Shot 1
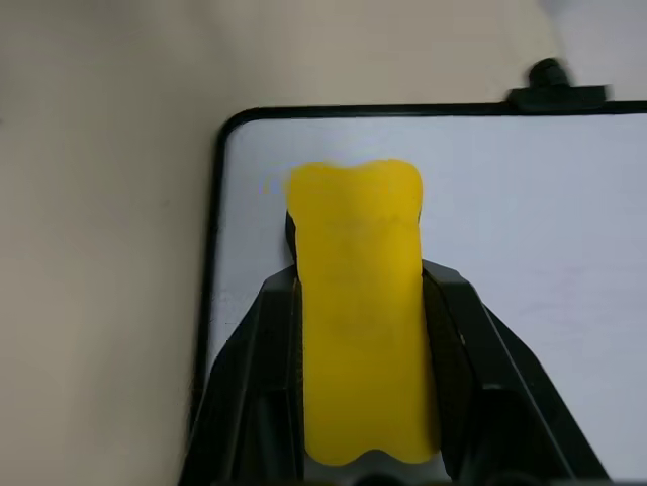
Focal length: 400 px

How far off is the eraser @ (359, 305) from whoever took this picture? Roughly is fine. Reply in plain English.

Approximately 83 mm.

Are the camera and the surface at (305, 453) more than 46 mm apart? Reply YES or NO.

YES.

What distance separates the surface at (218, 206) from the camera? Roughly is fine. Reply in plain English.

Roughly 115 mm.

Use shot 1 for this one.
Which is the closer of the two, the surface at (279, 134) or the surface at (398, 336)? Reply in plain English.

Pretty sure it's the surface at (398, 336).

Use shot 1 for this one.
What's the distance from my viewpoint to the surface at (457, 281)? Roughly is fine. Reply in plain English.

Estimated at 82 mm.

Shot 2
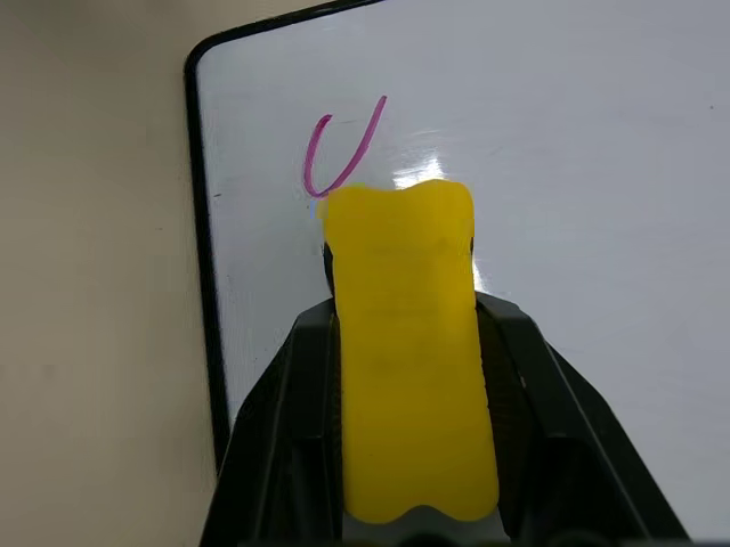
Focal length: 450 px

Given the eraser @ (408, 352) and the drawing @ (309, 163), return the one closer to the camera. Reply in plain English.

The eraser is nearer.

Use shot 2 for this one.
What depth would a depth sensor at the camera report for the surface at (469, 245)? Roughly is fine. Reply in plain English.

91 mm.

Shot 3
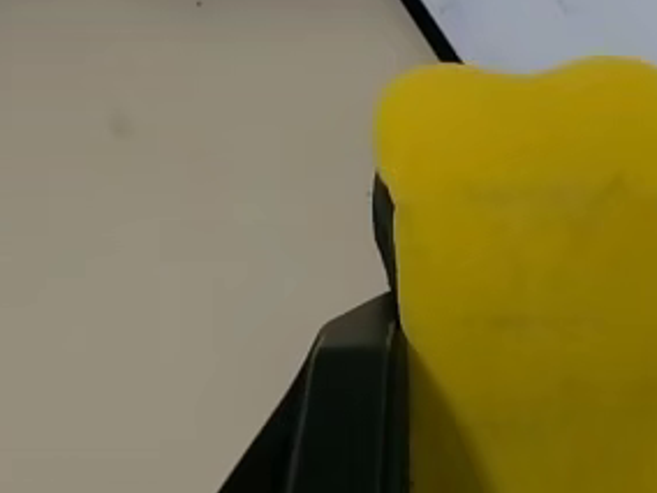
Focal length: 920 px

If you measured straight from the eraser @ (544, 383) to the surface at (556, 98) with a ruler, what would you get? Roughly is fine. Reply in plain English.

My estimate is 29 mm.

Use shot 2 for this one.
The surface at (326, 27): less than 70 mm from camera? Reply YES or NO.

NO.

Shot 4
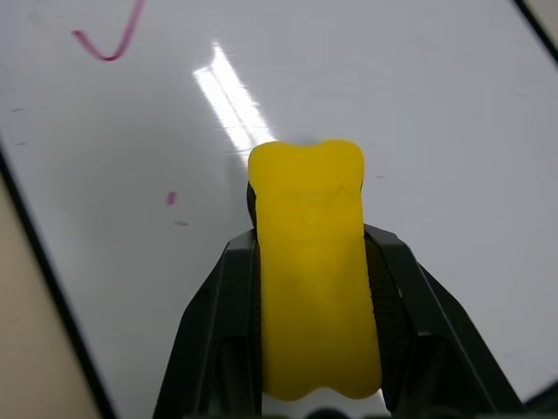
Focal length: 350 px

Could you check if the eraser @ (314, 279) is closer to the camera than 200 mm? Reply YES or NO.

YES.

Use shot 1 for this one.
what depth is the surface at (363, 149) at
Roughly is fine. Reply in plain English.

That's 119 mm.

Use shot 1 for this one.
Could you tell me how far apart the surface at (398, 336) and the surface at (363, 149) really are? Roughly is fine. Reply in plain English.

~60 mm

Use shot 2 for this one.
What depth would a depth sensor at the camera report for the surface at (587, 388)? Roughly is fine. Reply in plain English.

Looks like 67 mm.

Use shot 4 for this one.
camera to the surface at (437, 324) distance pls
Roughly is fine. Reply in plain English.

Depth: 62 mm.

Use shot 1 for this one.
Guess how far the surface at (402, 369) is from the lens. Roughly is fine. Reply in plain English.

Depth: 79 mm.

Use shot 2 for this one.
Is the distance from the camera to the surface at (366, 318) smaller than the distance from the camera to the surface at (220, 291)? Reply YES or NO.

YES.

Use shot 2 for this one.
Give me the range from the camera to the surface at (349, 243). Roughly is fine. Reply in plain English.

Around 90 mm.

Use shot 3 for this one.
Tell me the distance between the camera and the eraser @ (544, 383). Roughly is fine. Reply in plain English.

It's roughly 79 mm from the lens.

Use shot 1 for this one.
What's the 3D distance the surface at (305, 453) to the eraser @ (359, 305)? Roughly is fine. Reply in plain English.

roughly 32 mm

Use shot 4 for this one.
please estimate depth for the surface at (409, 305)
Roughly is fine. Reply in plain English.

It's about 64 mm away.

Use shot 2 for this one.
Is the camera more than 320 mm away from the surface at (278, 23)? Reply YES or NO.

NO.

